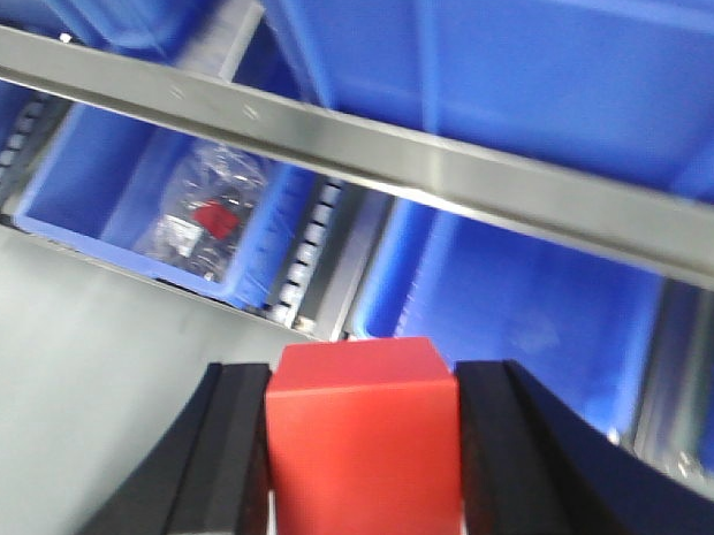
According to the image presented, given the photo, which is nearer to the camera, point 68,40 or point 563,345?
point 68,40

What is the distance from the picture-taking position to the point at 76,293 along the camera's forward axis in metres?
1.265

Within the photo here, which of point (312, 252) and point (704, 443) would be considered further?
point (312, 252)

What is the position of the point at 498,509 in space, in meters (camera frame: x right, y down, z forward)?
(0.019, 0.033, 0.079)

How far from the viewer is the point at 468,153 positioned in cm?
32.2

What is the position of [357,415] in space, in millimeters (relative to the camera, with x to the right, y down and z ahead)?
(0, 27, 103)

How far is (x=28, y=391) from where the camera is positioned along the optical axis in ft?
4.018

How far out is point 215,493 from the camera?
80 millimetres

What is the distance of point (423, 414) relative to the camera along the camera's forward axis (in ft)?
0.341

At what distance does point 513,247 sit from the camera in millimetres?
813

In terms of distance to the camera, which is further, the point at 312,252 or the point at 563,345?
the point at 312,252

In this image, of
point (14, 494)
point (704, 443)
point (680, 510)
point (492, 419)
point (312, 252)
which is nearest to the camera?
point (680, 510)

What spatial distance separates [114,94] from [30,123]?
914mm

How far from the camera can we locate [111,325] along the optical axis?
4.060 feet

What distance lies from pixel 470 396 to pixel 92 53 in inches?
14.19

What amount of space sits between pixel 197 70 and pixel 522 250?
0.571m

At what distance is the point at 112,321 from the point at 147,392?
17.8 cm

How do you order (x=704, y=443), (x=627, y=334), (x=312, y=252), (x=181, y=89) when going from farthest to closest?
(x=312, y=252) → (x=704, y=443) → (x=627, y=334) → (x=181, y=89)

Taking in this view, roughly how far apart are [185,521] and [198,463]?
0.42 inches

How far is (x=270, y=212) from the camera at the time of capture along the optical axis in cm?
78.3

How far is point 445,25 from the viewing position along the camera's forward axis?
235 millimetres

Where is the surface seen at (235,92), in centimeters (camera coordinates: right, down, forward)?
(-7.4, -10.7, 34.7)

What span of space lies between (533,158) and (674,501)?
0.274m
